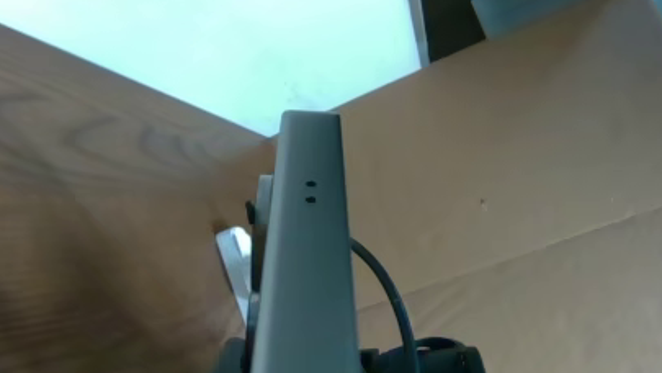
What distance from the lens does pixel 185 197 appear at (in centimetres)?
68.4

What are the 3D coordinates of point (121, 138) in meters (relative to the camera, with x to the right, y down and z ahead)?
(-0.238, -0.055, 0.583)

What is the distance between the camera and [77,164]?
0.487 metres

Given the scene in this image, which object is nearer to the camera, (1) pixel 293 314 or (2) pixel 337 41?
(1) pixel 293 314

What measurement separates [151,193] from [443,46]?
71.0cm

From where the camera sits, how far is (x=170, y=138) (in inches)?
27.86

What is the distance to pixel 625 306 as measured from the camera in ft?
3.205

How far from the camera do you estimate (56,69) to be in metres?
0.510

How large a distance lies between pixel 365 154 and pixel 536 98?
34.2cm

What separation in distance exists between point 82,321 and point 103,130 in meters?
0.224

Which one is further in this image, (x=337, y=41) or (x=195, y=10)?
(x=337, y=41)

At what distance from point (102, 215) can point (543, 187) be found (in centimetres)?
80.8

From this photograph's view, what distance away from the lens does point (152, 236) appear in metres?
0.570

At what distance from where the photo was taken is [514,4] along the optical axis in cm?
105.5

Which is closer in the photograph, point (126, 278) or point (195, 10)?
point (126, 278)

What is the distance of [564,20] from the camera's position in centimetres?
102.5

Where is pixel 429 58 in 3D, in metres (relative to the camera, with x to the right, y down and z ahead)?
(0.190, -0.253, 1.059)

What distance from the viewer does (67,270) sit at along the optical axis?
1.379 ft

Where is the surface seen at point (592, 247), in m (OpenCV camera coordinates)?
(0.468, 0.110, 0.994)

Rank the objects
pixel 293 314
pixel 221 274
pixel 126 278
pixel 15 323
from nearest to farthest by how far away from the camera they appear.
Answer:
pixel 293 314 → pixel 15 323 → pixel 126 278 → pixel 221 274

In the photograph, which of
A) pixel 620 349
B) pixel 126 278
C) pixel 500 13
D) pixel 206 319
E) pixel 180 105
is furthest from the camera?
pixel 500 13

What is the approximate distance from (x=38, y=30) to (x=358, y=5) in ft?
1.329

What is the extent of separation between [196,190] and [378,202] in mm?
465
